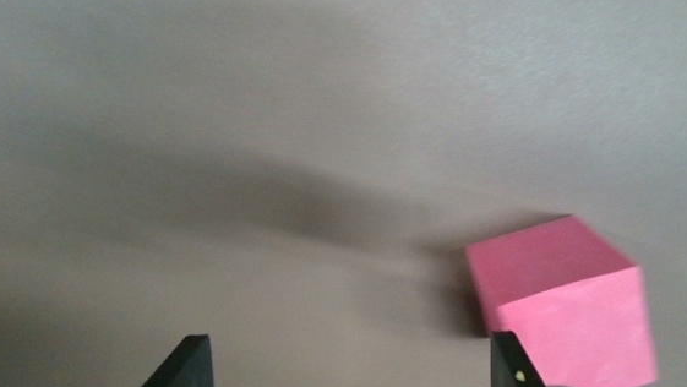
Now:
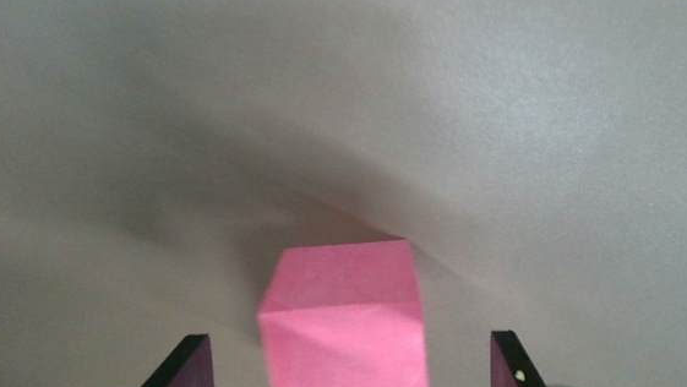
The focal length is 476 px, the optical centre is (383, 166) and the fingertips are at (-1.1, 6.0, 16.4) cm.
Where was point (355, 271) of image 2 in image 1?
[552, 252]
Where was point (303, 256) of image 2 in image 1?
[488, 249]
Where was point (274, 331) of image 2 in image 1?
[513, 318]
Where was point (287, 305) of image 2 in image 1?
[516, 294]
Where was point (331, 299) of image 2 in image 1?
[552, 281]
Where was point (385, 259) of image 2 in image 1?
[569, 236]
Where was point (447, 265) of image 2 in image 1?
[616, 231]
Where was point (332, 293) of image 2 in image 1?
[548, 275]
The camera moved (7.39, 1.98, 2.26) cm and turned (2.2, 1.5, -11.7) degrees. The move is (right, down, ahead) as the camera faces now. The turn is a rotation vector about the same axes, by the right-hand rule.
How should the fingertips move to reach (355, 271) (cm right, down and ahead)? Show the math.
Same point in image 1: (552, 252)
Lens distortion: small
With the camera's turn undone = (552, 252) rotated by (-2.2, -1.5, 11.7) degrees = (517, 301)
Disparity in x = 517 - 355 = 162 px
Pixels from centre = 517 - 383 = 134 px
Depth = (focal length * move right - pixels from centre * move ahead) / disparity = (476 * 7.39 - 134 * 2.26) / 162 = (3517.64 - 302.84) / 162 = 3214.8 / 162 = 19.8 cm
Right of the camera = (x - centre x) * depth / focal length = (355 - 383) * 19.8 / 476 = -1.2 cm
Down from the camera = (y - centre y) * depth / focal length = (271 - 166) * 19.8 / 476 = 4.4 cm
From the fingertips = (right, down, depth) - fingertips = (-1.2, 4.4, 19.8) - (-1.1, 6.0, 16.4) = (-0.1, -1.6, 3.4) cm
Between the fingers? no
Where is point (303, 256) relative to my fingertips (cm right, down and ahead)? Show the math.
Same point in image 1: (488, 249)
Lens distortion: small
With the camera's turn undone = (488, 249) rotated by (-2.2, -1.5, 11.7) degrees = (455, 286)
Disparity in x = 455 - 303 = 152 px
Pixels from centre = 455 - 383 = 72 px
Depth = (focal length * move right - pixels from centre * move ahead) / disparity = (476 * 7.39 - 72 * 2.26) / 152 = (3517.64 - 162.72) / 152 = 3354.92 / 152 = 22.1 cm
Right of the camera = (x - centre x) * depth / focal length = (303 - 383) * 22.1 / 476 = -3.7 cm
Down from the camera = (y - centre y) * depth / focal length = (256 - 166) * 22.1 / 476 = 4.2 cm
From the fingertips = (right, down, depth) - fingertips = (-3.7, 4.2, 22.1) - (-1.1, 6.0, 16.4) = (-2.6, -1.8, 5.7) cm
Between the fingers? no
